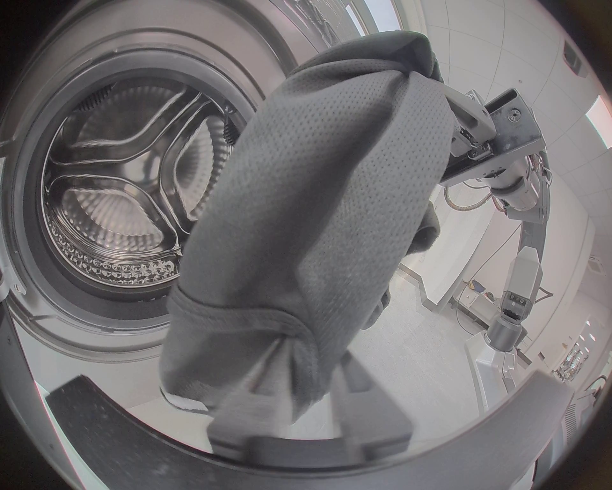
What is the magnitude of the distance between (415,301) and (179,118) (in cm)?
211.6

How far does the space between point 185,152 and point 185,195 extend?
115 millimetres

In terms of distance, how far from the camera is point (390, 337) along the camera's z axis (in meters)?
0.86

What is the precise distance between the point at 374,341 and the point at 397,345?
17.5 centimetres

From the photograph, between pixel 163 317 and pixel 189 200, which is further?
pixel 189 200

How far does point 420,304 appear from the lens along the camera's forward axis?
148.0cm

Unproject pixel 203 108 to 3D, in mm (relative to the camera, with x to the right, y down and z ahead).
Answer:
(-251, -334, 292)

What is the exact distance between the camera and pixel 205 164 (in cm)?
38.6

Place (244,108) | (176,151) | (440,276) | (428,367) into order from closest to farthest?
(244,108) < (176,151) < (428,367) < (440,276)

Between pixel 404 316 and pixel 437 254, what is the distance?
50.46 inches

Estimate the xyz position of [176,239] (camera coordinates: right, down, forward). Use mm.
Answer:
(-387, -17, 417)

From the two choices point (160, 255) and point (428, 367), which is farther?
point (428, 367)

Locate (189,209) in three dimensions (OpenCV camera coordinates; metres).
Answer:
(-0.337, -0.103, 0.413)

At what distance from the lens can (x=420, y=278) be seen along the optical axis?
6.858 feet

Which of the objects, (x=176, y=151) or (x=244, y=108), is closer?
(x=244, y=108)

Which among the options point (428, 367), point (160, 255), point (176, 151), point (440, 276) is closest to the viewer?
point (176, 151)

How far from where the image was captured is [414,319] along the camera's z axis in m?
1.16

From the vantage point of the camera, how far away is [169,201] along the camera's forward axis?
34.4 centimetres

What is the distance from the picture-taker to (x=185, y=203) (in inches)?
15.49

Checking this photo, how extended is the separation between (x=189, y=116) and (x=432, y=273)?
2480mm

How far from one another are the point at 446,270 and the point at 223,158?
204.9cm

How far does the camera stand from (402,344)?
0.83 m

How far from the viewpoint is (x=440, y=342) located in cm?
95.1
